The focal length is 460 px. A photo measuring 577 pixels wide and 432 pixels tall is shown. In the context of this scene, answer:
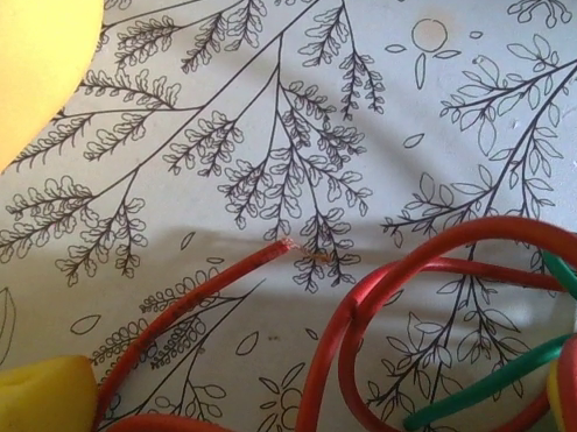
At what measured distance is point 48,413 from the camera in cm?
8.3

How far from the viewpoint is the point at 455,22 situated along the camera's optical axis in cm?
11.1

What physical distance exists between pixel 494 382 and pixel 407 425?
0.84 inches

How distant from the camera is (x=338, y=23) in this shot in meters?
0.112

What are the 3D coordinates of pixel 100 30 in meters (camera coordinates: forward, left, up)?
(0.114, 0.047, 0.046)

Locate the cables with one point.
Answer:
[494,227]

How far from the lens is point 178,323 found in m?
0.104

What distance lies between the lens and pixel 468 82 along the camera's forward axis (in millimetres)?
109

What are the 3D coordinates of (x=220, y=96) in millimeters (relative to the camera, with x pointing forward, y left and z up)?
(111, 16, 29)

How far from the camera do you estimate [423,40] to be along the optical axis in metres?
0.111

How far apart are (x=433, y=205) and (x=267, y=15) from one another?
62 mm

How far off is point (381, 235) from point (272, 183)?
0.093ft

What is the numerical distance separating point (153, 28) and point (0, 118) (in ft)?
0.141

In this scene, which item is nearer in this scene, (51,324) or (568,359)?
(568,359)

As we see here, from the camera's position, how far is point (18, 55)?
0.275ft

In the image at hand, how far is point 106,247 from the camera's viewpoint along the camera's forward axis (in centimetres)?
10.7

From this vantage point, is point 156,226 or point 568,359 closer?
point 568,359

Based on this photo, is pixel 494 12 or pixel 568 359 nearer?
pixel 568 359
